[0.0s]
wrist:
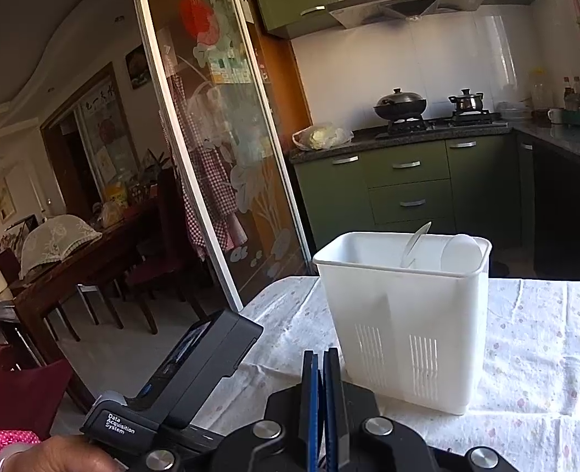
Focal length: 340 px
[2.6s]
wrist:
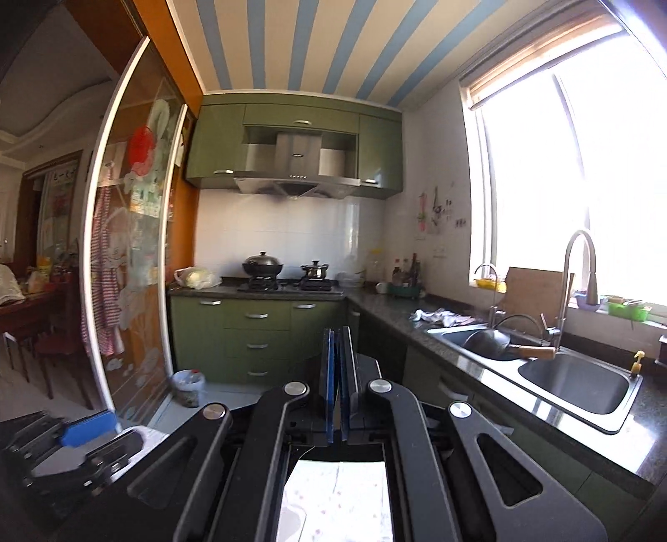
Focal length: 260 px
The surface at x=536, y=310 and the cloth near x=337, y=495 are 1.0 m apart.
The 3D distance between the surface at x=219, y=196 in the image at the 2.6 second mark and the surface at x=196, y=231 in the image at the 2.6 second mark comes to 0.4 m.
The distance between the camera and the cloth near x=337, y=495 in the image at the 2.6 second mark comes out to 0.3 m.
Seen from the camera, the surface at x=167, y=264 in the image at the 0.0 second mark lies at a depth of 2.0 m.
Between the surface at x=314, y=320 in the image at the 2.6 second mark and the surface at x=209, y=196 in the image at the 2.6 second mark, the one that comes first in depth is the surface at x=314, y=320 in the image at the 2.6 second mark.
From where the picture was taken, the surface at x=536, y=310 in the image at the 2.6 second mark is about 0.8 m away.
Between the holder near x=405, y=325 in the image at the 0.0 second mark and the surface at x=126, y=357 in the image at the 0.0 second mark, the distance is 2.2 m.
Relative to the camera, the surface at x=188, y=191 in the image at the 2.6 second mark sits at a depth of 1.8 m.
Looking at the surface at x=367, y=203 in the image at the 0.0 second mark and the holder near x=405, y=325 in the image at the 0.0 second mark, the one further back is the surface at x=367, y=203 in the image at the 0.0 second mark.
